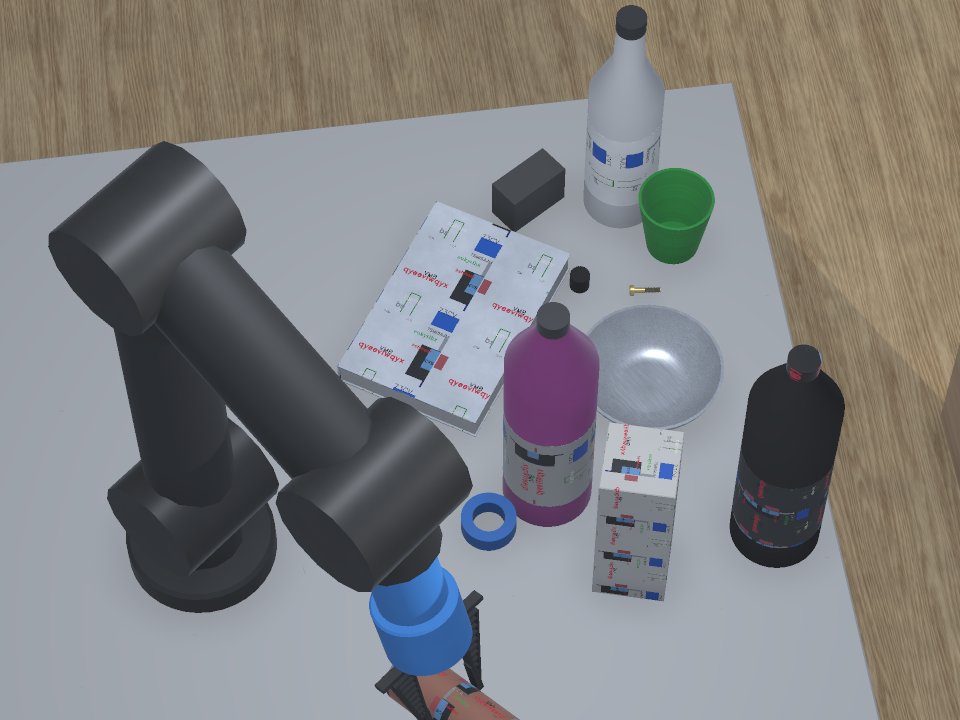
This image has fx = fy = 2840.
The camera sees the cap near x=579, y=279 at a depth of 2.9 meters.
